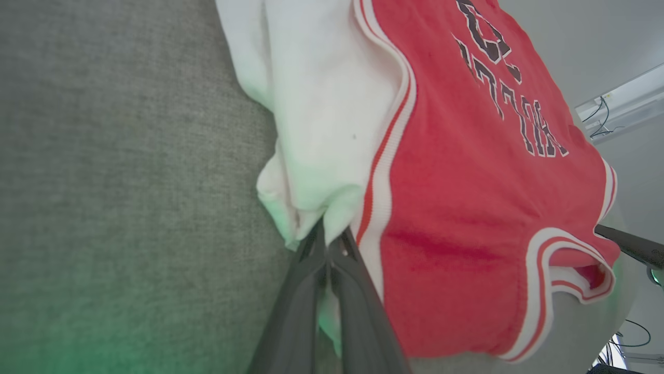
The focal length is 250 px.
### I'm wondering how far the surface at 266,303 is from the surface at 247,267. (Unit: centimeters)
About 1.3 cm

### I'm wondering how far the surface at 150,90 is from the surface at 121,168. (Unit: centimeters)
About 2.4 cm

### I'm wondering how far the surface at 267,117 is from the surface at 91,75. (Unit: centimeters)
About 4.9 cm

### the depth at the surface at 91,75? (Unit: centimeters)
About 6.4 cm

